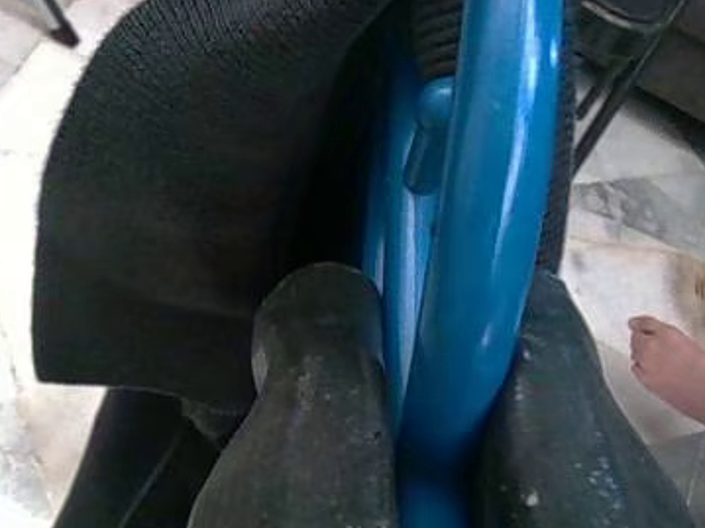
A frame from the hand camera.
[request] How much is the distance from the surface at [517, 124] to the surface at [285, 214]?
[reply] 63 mm
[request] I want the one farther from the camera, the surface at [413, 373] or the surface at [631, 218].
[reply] The surface at [631, 218]
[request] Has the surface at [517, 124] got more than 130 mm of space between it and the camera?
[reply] No
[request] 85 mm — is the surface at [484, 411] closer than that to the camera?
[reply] Yes
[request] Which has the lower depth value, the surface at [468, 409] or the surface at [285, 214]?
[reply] The surface at [468, 409]
